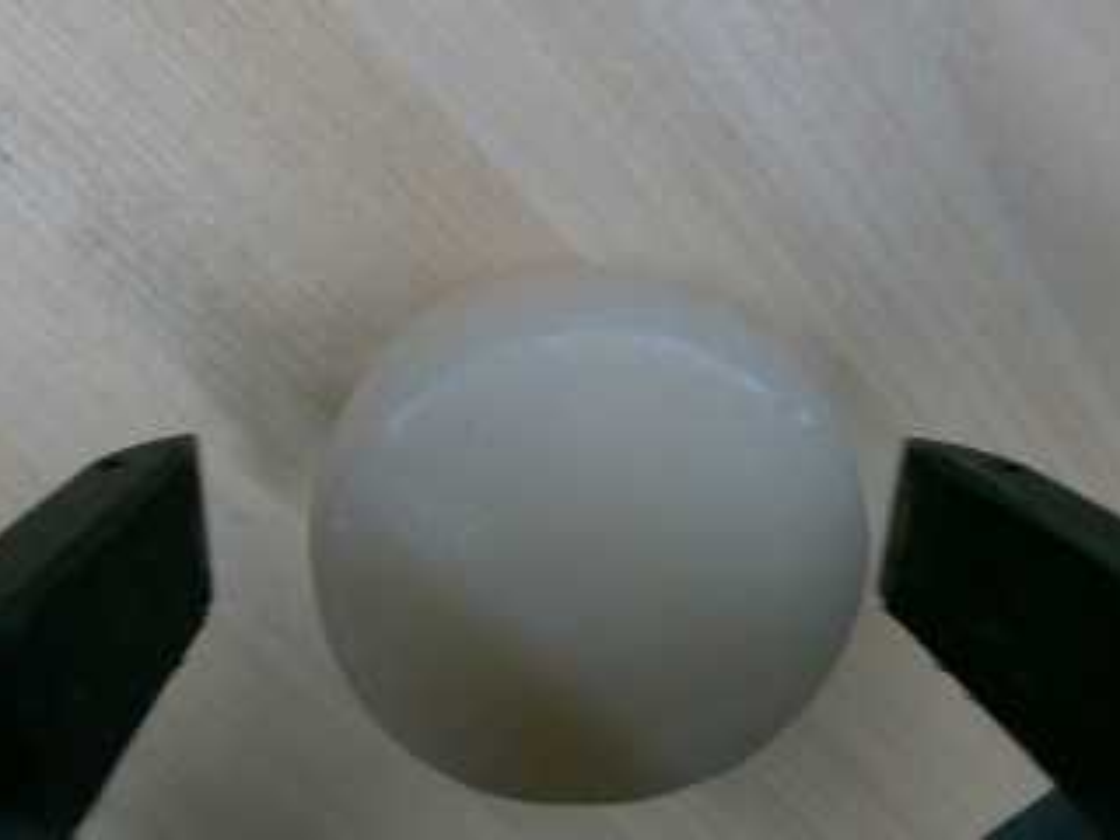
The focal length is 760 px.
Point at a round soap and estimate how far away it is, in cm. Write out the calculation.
Position in the image: (589, 516)
Endpoints: (313, 535), (866, 535)
Apparent size = 866 − 313 = 553 px
Actual size ≈ 6.3 cm
Distance = focal length × actual size / apparent size = 760 × 6.3 / 553 = 8.7 cm
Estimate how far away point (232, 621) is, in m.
0.128
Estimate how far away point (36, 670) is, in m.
0.060
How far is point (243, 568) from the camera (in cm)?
12.5
